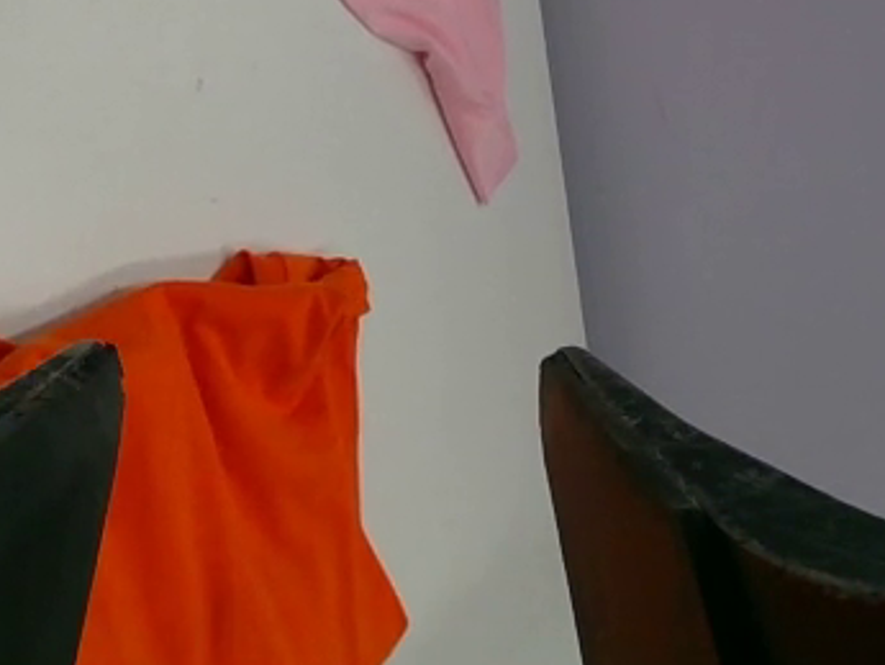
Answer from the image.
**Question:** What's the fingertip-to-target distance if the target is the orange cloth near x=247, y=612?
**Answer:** About 27.3 cm.

